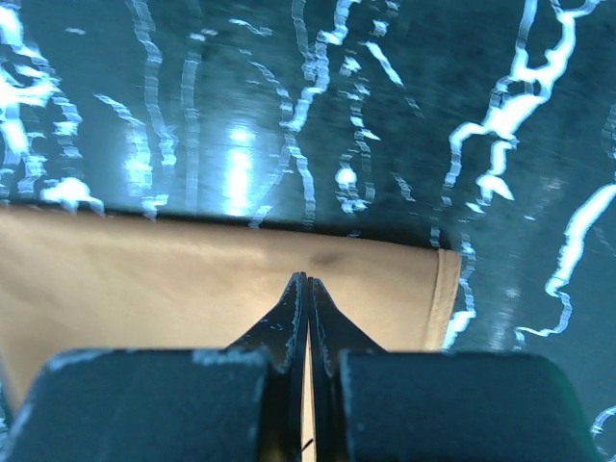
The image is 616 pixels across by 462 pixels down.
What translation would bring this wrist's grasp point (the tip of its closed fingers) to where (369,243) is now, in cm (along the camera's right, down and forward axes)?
(2.6, -1.6, 1.3)

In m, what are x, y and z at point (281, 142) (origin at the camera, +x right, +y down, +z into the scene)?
(-0.013, -0.038, 0.155)

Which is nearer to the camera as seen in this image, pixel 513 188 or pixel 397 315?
pixel 513 188

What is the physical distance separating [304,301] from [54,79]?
5.97 inches

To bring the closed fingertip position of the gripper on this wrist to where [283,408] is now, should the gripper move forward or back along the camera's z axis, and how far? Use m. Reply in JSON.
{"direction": "back", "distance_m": 0.099}

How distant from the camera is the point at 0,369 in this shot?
0.765 feet

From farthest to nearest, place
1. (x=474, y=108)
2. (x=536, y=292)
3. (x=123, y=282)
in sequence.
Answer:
(x=123, y=282), (x=536, y=292), (x=474, y=108)

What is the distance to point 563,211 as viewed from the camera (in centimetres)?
14.3

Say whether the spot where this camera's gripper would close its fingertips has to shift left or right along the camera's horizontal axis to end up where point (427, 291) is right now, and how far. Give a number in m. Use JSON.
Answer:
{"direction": "right", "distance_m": 0.052}

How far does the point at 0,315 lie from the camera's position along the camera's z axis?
0.704ft

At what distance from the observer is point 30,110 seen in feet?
0.567

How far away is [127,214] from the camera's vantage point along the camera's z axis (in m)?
0.183

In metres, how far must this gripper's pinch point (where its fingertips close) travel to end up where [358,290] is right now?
0.031

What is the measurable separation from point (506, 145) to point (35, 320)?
10.09 inches

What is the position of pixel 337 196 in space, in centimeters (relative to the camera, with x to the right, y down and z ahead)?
(1.1, -1.6, 15.9)

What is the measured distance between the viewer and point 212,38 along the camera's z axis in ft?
0.479

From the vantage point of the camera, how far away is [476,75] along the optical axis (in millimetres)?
133

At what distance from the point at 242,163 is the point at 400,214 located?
0.071 meters

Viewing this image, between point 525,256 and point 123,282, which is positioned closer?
point 525,256

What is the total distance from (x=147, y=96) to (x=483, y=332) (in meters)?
0.179

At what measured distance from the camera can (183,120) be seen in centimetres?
16.0

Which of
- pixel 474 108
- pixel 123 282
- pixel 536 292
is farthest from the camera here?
pixel 123 282

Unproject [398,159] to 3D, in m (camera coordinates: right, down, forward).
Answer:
(0.034, -0.030, 0.148)

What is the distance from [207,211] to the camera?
17.3 cm

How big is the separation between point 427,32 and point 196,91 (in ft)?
0.302

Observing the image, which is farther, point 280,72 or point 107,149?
point 107,149
